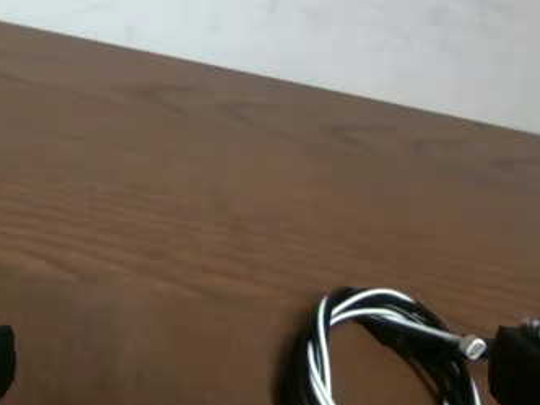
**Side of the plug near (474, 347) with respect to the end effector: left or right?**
right

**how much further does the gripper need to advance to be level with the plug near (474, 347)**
15.1 cm

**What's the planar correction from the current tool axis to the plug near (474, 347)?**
12.3 cm right, 15.2 cm down

